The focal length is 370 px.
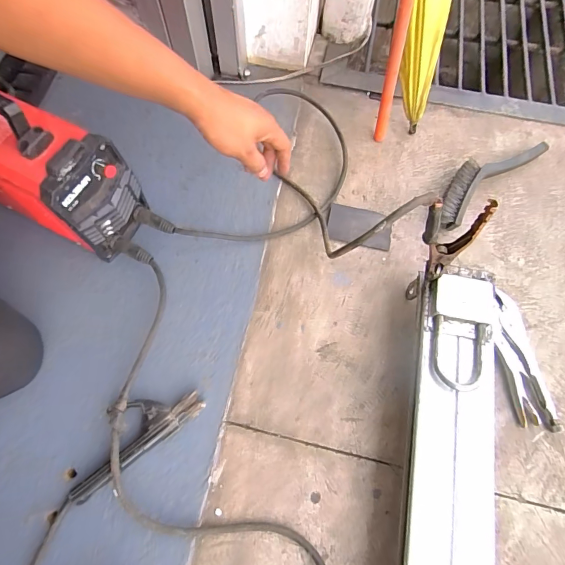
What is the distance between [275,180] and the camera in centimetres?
67.1

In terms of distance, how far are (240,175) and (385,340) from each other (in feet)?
1.293

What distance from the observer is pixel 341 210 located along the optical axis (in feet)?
2.142

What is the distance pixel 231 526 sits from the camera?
0.476 metres

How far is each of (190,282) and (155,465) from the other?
27.5 centimetres

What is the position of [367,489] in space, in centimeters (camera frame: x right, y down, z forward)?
(11.5, 28.1, 49.8)

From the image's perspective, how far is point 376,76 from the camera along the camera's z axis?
29.44 inches

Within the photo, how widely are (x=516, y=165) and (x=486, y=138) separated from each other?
9.0 centimetres

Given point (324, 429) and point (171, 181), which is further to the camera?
point (171, 181)

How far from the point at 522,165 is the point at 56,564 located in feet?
3.117

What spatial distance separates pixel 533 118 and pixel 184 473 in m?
0.889

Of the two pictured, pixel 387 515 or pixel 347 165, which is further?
pixel 347 165

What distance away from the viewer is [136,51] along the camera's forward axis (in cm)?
33.4

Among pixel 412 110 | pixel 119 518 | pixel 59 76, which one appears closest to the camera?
pixel 119 518

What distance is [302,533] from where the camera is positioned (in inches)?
18.78

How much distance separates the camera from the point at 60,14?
29.5 centimetres

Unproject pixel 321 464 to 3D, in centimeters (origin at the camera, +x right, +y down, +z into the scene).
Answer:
(5.4, 25.3, 50.8)

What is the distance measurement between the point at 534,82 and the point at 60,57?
99.4cm

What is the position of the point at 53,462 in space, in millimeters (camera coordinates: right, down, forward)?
(-320, 251, 509)

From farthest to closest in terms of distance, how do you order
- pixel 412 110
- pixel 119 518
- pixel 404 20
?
1. pixel 412 110
2. pixel 404 20
3. pixel 119 518

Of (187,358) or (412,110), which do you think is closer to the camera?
(187,358)

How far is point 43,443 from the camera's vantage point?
1.695 ft

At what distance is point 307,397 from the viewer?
0.540 m
